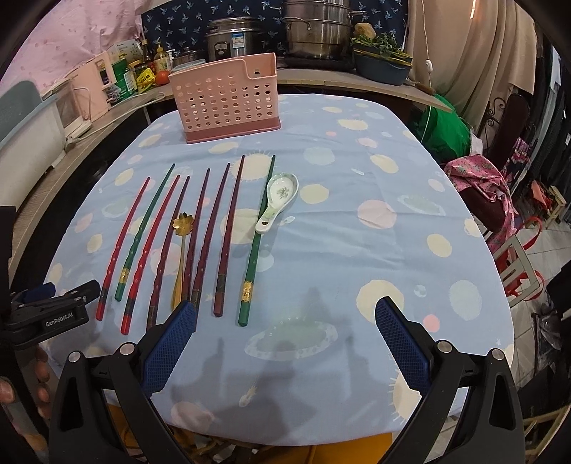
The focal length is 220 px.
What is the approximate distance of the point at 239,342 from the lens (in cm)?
16.7

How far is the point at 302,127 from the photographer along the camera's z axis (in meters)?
0.38

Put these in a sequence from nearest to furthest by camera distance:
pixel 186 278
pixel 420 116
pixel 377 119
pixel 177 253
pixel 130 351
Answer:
pixel 130 351 < pixel 186 278 < pixel 177 253 < pixel 377 119 < pixel 420 116

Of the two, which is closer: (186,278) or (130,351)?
(130,351)

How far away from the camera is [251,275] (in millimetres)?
199

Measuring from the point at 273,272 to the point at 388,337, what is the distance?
0.428 ft

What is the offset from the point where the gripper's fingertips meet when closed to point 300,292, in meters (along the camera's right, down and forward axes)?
(0.011, 0.010, 0.063)

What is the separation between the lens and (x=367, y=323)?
171 mm

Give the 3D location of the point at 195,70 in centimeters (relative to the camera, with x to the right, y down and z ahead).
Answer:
(-14.9, -27.3, 25.6)

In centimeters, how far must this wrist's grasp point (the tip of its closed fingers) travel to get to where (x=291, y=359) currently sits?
6.5

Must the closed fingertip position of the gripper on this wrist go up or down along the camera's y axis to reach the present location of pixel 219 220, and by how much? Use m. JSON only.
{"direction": "up", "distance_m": 0.058}

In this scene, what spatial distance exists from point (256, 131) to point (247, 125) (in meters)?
0.02

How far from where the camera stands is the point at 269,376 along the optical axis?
149 millimetres

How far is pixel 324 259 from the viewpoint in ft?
0.69

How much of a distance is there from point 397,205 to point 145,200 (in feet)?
1.15

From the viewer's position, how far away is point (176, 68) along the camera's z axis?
63.5cm

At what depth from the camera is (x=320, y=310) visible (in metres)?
0.18

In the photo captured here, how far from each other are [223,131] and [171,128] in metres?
0.19

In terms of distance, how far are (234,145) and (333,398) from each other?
1.220 ft

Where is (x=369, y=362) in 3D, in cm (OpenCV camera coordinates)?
(6.8, 10.0, 15.2)

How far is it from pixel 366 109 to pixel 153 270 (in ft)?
1.84

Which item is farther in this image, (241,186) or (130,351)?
(241,186)

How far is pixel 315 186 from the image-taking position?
0.27 m

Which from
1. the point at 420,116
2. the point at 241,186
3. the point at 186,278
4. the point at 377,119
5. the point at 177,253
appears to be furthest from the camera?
the point at 420,116

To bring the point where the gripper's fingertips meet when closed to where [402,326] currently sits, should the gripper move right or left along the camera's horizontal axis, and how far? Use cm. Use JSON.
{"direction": "right", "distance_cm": 4.9}

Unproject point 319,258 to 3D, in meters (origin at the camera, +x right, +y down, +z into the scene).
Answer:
(0.032, 0.018, 0.212)

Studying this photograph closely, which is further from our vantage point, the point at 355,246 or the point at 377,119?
the point at 377,119
